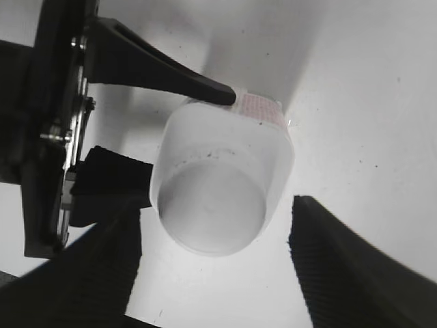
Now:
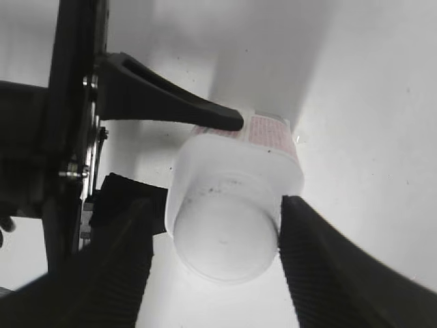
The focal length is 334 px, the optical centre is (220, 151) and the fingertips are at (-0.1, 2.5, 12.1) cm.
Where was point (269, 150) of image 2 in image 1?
[260, 123]
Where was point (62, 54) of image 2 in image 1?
[51, 11]
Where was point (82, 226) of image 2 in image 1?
[63, 197]
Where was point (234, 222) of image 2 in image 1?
[221, 191]
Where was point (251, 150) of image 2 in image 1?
[242, 121]
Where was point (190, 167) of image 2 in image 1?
[178, 135]
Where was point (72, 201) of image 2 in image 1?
[53, 167]
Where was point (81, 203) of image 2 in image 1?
[63, 173]
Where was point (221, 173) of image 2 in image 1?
[209, 143]
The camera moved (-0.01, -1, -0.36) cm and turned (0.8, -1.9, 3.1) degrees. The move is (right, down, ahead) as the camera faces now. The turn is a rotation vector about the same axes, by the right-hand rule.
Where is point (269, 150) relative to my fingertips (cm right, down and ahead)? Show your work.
Same point in image 1: (260, 123)
Lens distortion: small
Corrected for the turn = (260, 123) rotated by (-0.8, 1.9, -3.1) degrees = (270, 125)
Parallax in y = 125 - 150 = -25 px
Pixels from centre = 125 - 151 = -26 px
Depth = (focal length · move down - pixels from centre · move ahead) / parallax = (334 · (-1) - (-26) · (-0.36)) / (-25) = (-334 - 9.36) / (-25) = -343.36 / (-25) = 13.7 cm
Right of the camera = (x - centre x) · depth / focal length = (269 - 220) · 13.7 / 334 = 2.0 cm
Down from the camera = (y - centre y) · depth / focal length = (150 - 151) · 13.7 / 334 = 0.0 cm
Offset = (right, down, depth) - fingertips = (2.0, 0.0, 13.7) - (-0.1, 2.5, 12.1) = (2.1, -2.5, 1.6) cm
Between the fingers? no
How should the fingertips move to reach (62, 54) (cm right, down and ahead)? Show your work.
Same point in image 1: (51, 11)
Lens distortion: small
Corrected for the turn = (51, 11) rotated by (-0.8, 1.9, -3.1) degrees = (59, 27)
Parallax in y = 27 - 54 = -27 px
Pixels from centre = 27 - 151 = -124 px
Depth = (focal length · move down - pixels from centre · move ahead) / parallax = (334 · (-1) - (-124) · (-0.36)) / (-27) = (-334 - 44.64) / (-27) = -378.64 / (-27) = 14.0 cm
Right of the camera = (x - centre x) · depth / focal length = (62 - 220) · 14.0 / 334 = -6.6 cm
Down from the camera = (y - centre y) · depth / focal length = (54 - 151) · 14.0 / 334 = -4.1 cm
Offset = (right, down, depth) - fingertips = (-6.6, -4.1, 14.0) - (-0.1, 2.5, 12.1) = (-6.5, -6.6, 1.9) cm
Between the fingers? no
